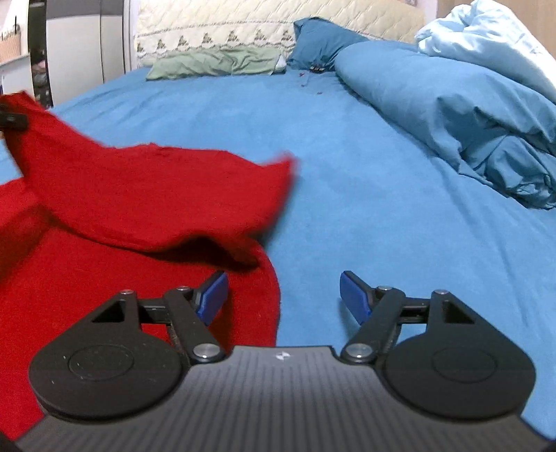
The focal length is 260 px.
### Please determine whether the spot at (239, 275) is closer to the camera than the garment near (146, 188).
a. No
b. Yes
b

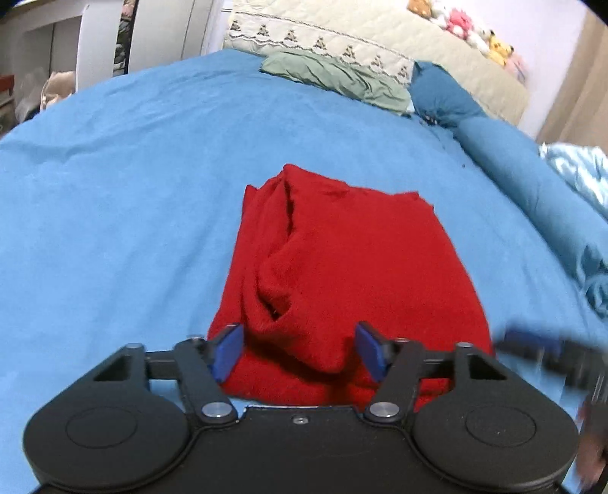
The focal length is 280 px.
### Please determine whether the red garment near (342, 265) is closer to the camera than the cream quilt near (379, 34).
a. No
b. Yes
b

